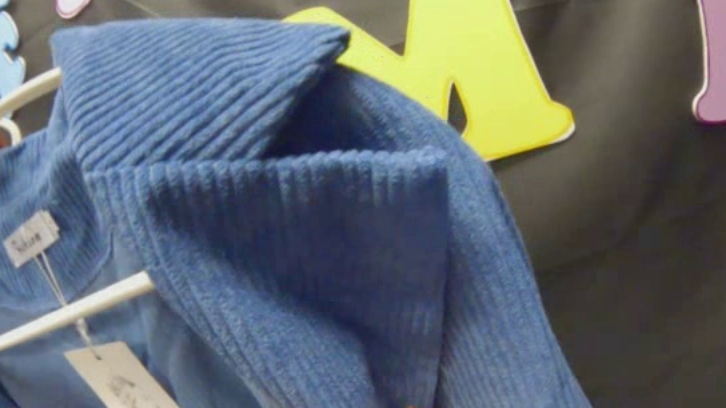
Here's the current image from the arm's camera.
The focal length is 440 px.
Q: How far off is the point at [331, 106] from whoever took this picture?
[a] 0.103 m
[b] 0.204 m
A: a
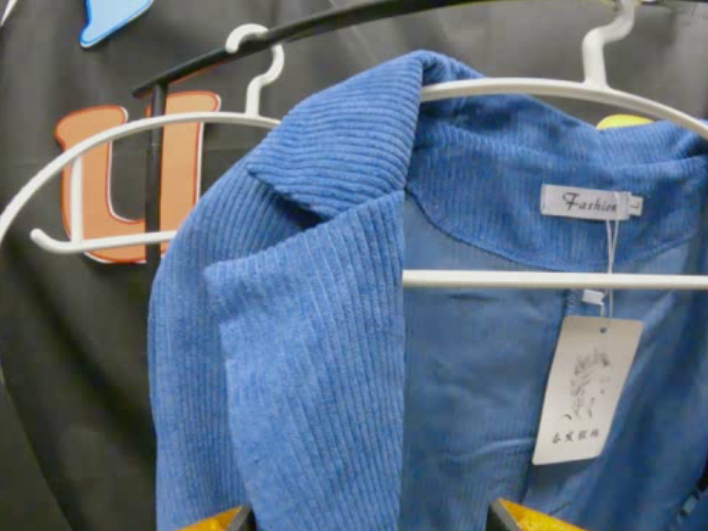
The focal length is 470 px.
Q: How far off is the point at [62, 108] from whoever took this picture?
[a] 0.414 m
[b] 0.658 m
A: b
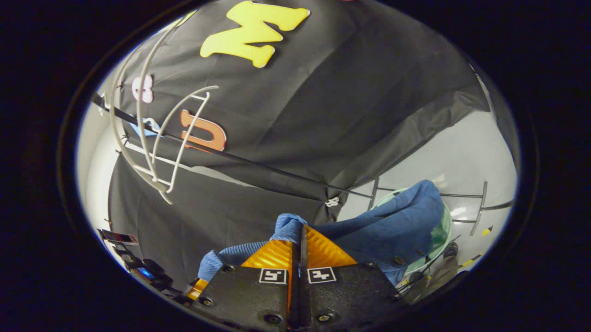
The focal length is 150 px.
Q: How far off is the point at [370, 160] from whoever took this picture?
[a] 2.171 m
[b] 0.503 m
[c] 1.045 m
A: c
